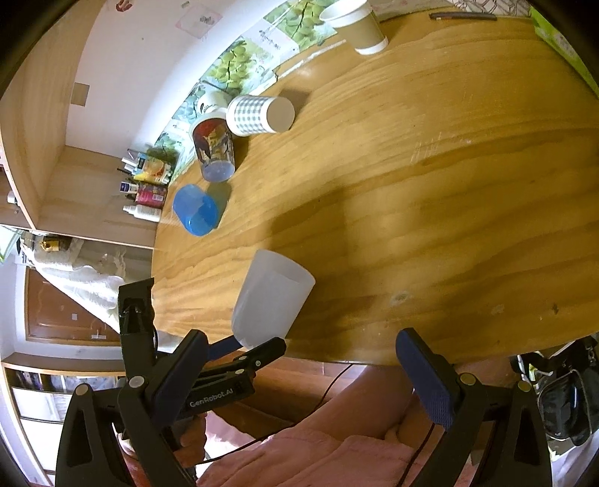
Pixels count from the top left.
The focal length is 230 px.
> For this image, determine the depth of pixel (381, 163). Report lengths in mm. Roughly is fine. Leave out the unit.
196
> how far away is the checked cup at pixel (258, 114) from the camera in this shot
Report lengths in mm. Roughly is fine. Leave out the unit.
249
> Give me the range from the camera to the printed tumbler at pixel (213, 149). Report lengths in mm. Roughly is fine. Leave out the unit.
313
